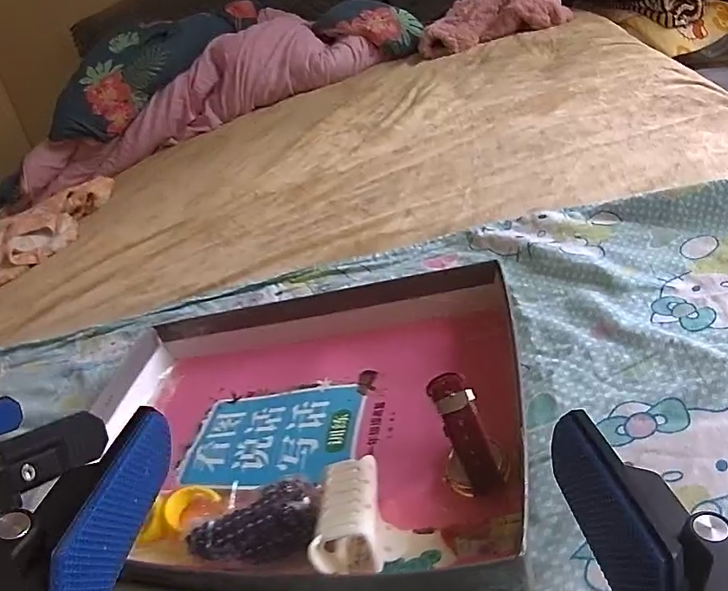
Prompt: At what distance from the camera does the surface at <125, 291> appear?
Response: Roughly 64.0 centimetres from the viewpoint.

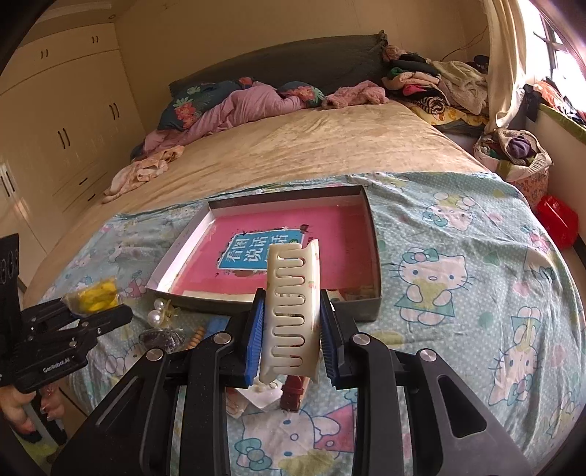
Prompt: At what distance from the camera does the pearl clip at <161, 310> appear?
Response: Roughly 24.8 centimetres from the viewpoint.

